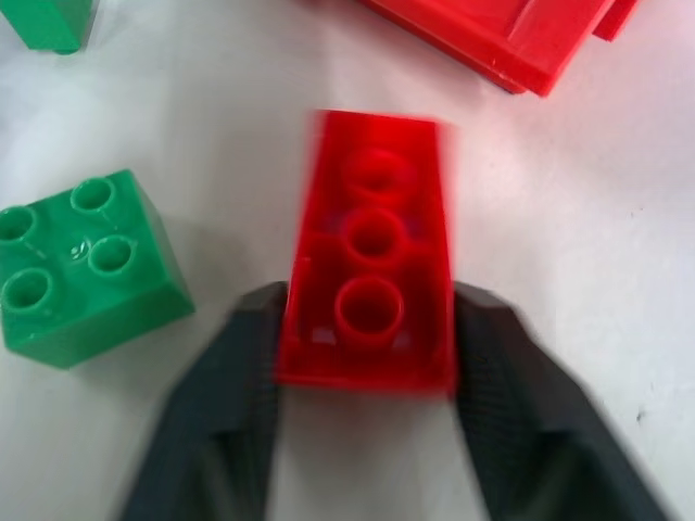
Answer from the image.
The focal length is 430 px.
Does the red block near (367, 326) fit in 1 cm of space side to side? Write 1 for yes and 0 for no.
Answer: 0
